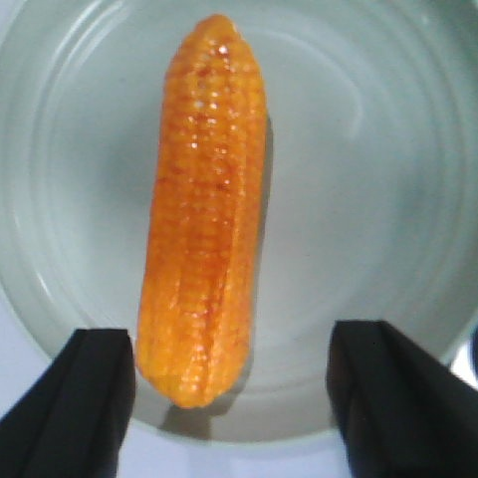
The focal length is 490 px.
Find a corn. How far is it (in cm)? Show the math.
Position in the image: (196, 301)
Opposite edges: (152, 205), (259, 217)
Size in pixels = √((259 - 152)² + (217 - 205)²) = 108 px
True size ≈ 3.8 cm
Depth = focal length · true size / size in pixels = 490 · 3.8 / 108 = 17.2 cm
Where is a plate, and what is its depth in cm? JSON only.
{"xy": [397, 173], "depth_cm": 18.5}
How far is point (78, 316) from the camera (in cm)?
20.9
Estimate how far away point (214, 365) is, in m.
0.17
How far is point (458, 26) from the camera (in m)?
0.16
